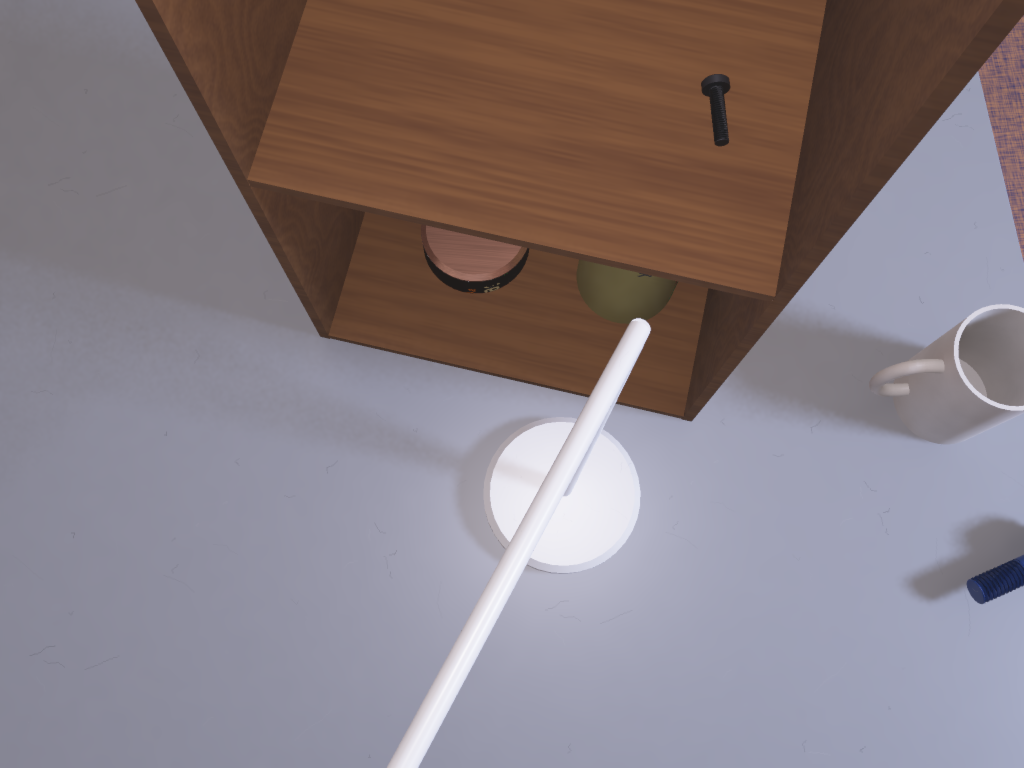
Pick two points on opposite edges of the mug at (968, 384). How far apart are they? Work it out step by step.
True size ≈ 7.2 cm
Endpoints: (939, 337), (994, 425)
Size in pixels = √((994 − 939)² + (425 − 337)²) = 104 px
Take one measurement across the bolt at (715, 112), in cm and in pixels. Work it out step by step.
True size ≈ 3.8 cm
Endpoints: (715, 74), (715, 144)
Size in pixels = 144 − 74 = 70 px
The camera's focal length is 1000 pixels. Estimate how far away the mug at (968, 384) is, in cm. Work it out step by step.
Depth = focal length × true size ÷ size in pixels = 1000 × 7.2 ÷ 104 = 69.2 cm
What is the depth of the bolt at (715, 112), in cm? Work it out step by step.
Depth = focal length × true size ÷ size in pixels = 1000 × 3.8 ÷ 70 = 54.3 cm
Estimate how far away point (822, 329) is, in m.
0.798
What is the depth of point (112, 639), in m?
0.728
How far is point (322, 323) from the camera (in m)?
0.756
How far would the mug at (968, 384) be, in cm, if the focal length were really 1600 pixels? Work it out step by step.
Depth = focal length × true size ÷ size in pixels = 1600 × 7.2 ÷ 104 = 110.8 cm
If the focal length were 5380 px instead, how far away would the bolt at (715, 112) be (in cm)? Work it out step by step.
Depth = focal length × true size ÷ size in pixels = 5380 × 3.8 ÷ 70 = 292.1 cm
